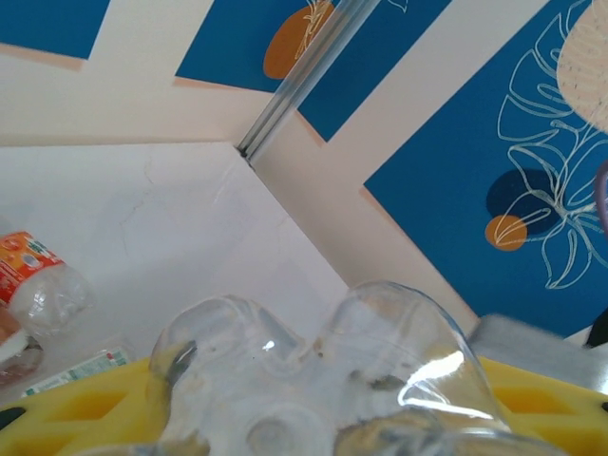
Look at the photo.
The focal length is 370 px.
Query: From where the camera stands, is the spot at [94, 203] or the orange-labelled bottle at [33, 280] closer?
Result: the orange-labelled bottle at [33, 280]
Query: Which is nearest the camera out of the spot at [563, 403] and the spot at [433, 47]?
Result: the spot at [563, 403]
Query: Guess how far the spot at [66, 277] is from the lens.
Result: 32.5 centimetres
